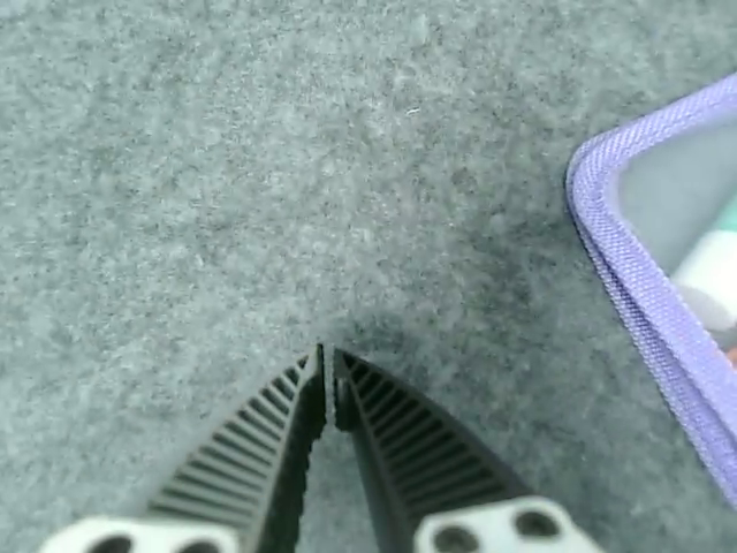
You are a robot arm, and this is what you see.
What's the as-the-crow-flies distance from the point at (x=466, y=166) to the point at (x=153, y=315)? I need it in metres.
0.108
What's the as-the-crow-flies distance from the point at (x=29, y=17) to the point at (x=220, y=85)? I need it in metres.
0.073
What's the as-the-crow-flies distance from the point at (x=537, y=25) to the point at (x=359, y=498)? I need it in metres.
0.167
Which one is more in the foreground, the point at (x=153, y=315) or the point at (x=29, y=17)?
point at (x=153, y=315)
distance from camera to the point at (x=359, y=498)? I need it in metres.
0.145
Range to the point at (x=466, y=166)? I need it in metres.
0.170
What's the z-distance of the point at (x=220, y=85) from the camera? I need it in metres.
0.174
